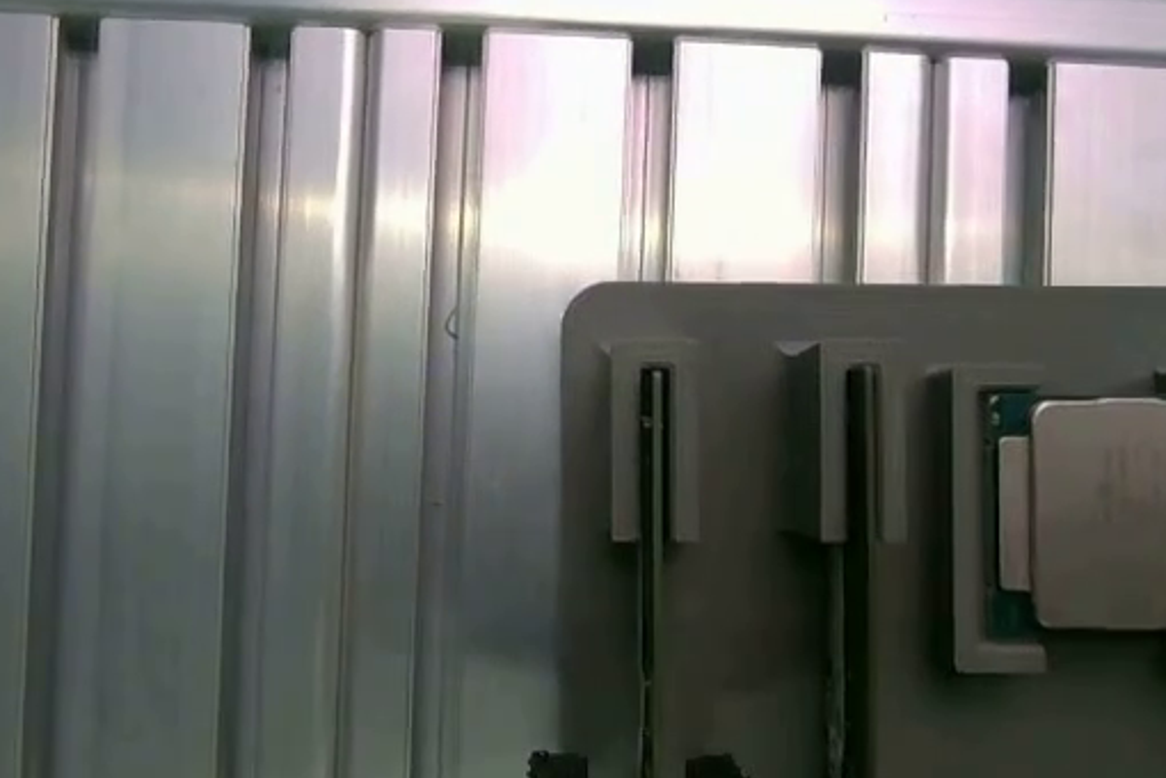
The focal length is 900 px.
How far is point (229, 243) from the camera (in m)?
0.183
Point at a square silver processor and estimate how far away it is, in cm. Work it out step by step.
Pixel: (1130, 474)
Endpoints: (1131, 399), (1131, 630)
Apparent span = 630 - 399 = 231 px
Real span ≈ 4.3 cm
Distance from the camera = focal length * real span / apparent span = 900 * 4.3 / 231 = 16.8 cm
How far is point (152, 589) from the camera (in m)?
0.181
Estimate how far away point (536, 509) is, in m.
0.181
